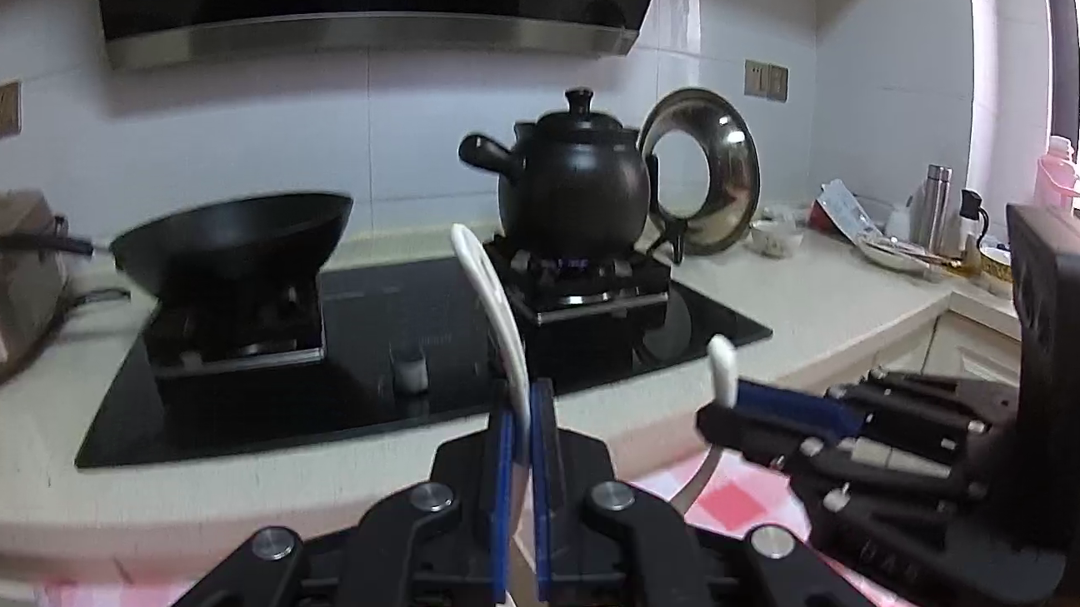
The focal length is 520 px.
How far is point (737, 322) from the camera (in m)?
0.642
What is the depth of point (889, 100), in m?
1.038
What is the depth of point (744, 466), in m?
0.509
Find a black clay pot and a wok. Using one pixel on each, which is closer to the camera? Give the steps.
Black clay pot: pixel (572, 194), depth ≈ 63.0 cm
Wok: pixel (197, 254), depth ≈ 41.8 cm
Comparison: 41.8 < 63.0
Answer: wok
